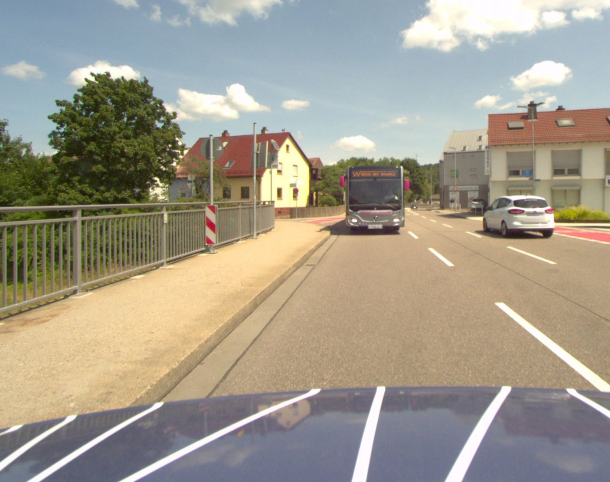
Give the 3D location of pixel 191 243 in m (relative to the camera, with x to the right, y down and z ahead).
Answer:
(-2.54, 0.03, 9.63)

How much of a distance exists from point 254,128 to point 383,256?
6421 millimetres

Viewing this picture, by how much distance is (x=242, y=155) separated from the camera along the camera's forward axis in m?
41.6

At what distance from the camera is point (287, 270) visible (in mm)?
8436

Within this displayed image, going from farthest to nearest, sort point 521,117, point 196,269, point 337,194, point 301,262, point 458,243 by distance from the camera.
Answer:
1. point 337,194
2. point 521,117
3. point 458,243
4. point 301,262
5. point 196,269

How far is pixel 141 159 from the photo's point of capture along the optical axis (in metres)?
30.2

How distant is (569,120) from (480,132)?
25121 millimetres

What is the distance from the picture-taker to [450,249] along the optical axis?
1104 cm

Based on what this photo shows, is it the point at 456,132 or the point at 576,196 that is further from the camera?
the point at 456,132

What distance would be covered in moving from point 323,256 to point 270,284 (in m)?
4.14

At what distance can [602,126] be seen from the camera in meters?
24.9

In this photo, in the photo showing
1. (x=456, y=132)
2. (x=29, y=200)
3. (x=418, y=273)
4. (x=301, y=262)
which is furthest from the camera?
(x=456, y=132)

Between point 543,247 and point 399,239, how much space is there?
5.34 meters

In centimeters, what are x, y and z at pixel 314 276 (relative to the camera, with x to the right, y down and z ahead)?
(30, 77, 829)

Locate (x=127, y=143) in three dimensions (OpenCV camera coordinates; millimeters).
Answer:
(-11945, -6914, 28485)

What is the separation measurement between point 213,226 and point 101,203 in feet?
74.7

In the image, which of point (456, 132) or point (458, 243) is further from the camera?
point (456, 132)

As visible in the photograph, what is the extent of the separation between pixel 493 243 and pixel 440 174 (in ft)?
177

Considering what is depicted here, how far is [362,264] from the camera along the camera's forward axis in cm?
948

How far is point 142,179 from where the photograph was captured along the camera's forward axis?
29771 mm

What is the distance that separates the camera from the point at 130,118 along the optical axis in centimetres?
2924

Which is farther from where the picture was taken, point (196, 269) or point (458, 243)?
point (458, 243)

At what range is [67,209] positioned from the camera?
92.3ft
